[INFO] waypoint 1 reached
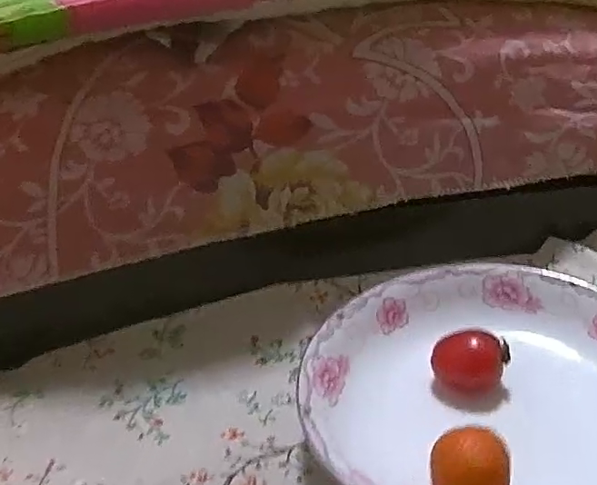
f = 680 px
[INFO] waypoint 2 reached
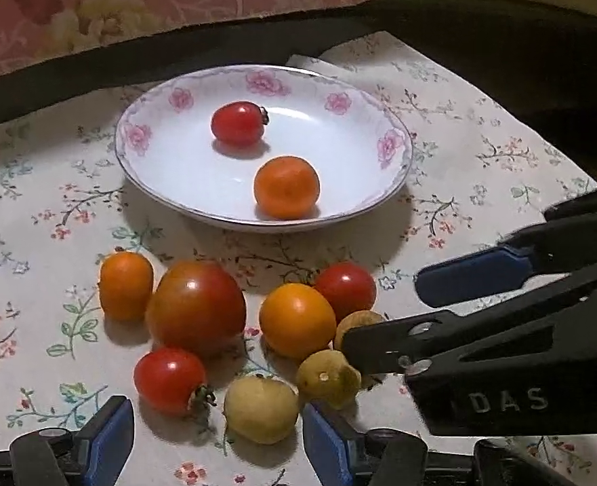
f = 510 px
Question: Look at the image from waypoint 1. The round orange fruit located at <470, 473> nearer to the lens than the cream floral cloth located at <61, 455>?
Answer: yep

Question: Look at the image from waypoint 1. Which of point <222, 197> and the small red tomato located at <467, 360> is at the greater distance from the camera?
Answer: point <222, 197>

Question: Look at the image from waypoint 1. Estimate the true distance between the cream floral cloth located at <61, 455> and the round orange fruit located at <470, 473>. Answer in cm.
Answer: 20.0cm

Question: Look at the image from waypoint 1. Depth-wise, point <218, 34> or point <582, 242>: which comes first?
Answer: point <218, 34>

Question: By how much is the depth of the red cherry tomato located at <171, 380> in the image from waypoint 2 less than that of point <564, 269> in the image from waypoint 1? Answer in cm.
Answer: 21.4cm

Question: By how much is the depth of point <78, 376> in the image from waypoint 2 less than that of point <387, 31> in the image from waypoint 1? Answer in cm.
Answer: 18.0cm

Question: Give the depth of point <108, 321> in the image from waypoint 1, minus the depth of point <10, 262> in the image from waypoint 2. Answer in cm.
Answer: 13.7cm

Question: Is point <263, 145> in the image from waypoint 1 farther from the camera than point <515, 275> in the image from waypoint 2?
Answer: yep

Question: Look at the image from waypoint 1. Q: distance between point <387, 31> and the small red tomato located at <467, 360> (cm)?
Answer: 19.7cm

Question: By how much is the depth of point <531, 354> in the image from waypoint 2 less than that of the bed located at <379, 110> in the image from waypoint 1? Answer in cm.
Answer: 28.2cm

